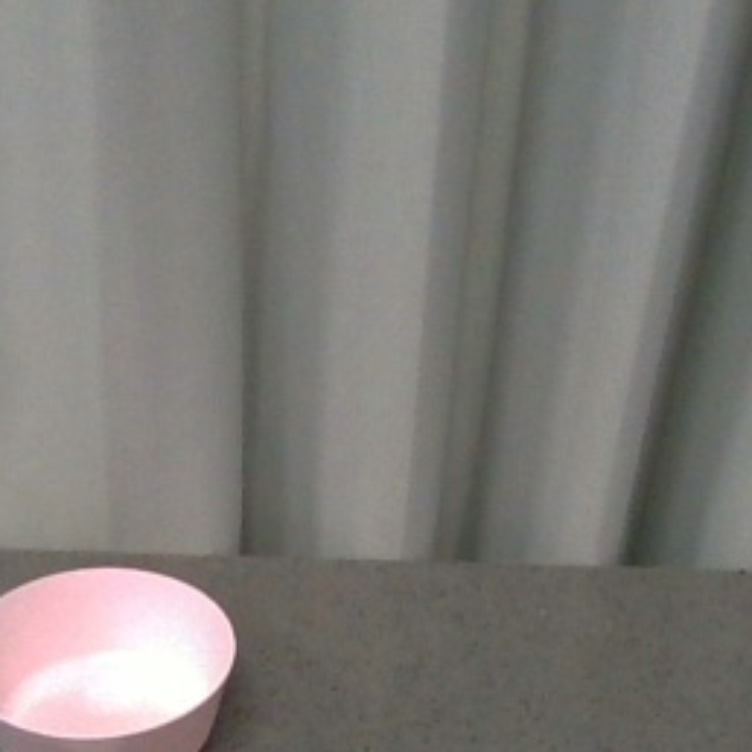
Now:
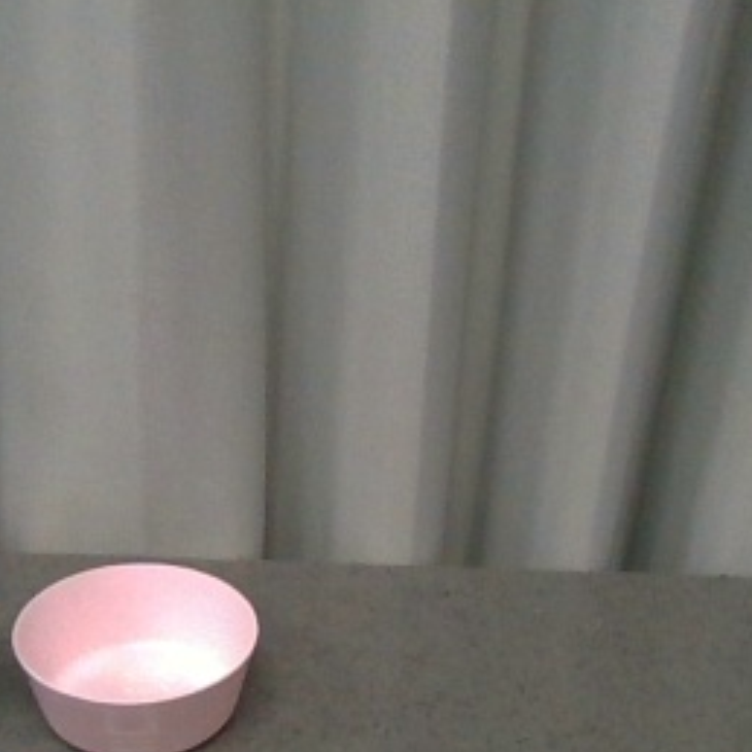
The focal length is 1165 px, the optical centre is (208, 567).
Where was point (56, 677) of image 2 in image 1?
[8, 703]
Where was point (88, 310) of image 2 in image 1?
[43, 283]
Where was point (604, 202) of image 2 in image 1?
[620, 161]
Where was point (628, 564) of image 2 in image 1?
[637, 556]
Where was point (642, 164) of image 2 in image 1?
[664, 118]
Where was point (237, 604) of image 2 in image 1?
[211, 616]
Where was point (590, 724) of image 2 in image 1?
[603, 746]
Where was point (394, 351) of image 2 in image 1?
[385, 327]
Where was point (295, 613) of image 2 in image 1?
[276, 617]
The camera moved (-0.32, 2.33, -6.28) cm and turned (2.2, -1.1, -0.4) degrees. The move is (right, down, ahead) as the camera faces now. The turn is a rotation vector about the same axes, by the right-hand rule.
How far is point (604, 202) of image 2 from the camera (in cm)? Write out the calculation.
In image 1: (620, 161)
Lens distortion: small
Corrected for the turn = (620, 161) rotated by (-2.2, 1.1, 0.4) degrees = (643, 211)
Parallax in x = 643 − 604 = 39 px
Pixels from centre = 643 − 208 = 435 px
Depth = (focal length × move right − pixels from centre × move ahead) ÷ parallax = (1165 × (-0.32) − 435 × (-6.28)) ÷ 39 = (-372.8 − (-2731.8)) ÷ 39 = 2359 ÷ 39 = 60.5 cm
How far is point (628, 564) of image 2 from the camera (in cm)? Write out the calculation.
In image 1: (637, 556)
Lens distortion: small
Corrected for the turn = (637, 556) rotated by (-2.2, 1.1, 0.4) degrees = (663, 604)
Parallax in y = 604 − 564 = 40 px
Pixels from centre = 604 − 567 = 37 px
Depth = (focal length × move down − pixels from centre × move ahead) ÷ parallax = (1165 × 2.33 − 37 × (-6.28)) ÷ 40 = (2714.45 − (-232.36)) ÷ 40 = 2946.81 ÷ 40 = 73.7 cm
